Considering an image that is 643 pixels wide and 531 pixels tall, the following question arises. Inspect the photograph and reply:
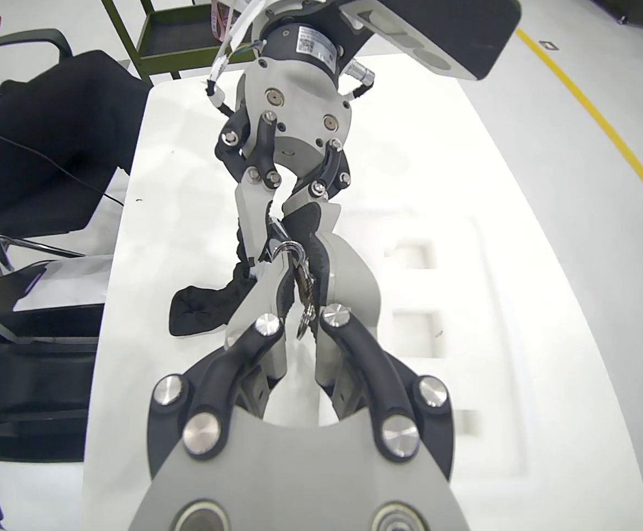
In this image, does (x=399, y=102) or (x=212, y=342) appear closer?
(x=212, y=342)

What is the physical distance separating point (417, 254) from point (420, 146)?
20.7 centimetres

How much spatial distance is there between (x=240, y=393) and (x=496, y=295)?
323 millimetres

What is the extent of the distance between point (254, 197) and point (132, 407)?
29.7 centimetres

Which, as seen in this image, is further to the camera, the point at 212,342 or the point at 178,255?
the point at 178,255

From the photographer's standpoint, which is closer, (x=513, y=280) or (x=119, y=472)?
(x=119, y=472)

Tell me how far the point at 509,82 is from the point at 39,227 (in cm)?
218.6

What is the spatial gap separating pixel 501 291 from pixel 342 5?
0.32 metres

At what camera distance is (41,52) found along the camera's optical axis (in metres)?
1.38

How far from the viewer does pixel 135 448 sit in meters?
0.27

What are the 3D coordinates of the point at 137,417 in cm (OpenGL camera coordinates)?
(-20.6, -17.1, -28.1)

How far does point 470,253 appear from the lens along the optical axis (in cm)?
32.1

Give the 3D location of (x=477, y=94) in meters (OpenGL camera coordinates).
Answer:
(0.859, 0.944, -1.388)

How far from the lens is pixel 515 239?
0.36 metres

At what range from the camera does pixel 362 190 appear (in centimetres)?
38.6

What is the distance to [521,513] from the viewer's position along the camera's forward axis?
0.25 m

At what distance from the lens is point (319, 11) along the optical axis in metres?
0.15

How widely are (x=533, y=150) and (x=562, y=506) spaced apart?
1500mm

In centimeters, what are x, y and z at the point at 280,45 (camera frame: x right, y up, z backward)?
(-2.8, 14.4, -16.0)

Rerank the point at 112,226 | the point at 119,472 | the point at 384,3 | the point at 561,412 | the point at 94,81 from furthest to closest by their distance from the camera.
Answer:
the point at 112,226 → the point at 94,81 → the point at 561,412 → the point at 119,472 → the point at 384,3

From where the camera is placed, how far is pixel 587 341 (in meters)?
0.31

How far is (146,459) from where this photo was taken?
26.7cm

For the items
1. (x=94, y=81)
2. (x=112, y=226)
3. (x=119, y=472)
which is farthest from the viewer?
(x=112, y=226)
